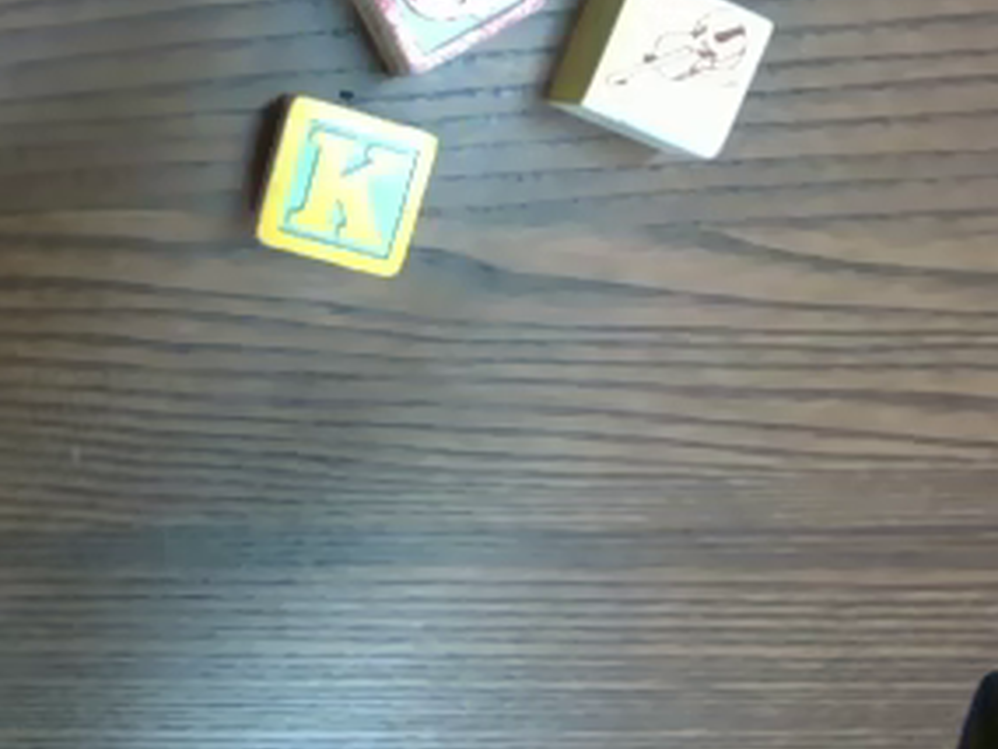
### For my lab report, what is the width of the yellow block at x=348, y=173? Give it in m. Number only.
0.029

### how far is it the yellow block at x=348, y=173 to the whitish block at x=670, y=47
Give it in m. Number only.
0.068

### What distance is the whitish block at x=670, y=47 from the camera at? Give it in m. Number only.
0.223

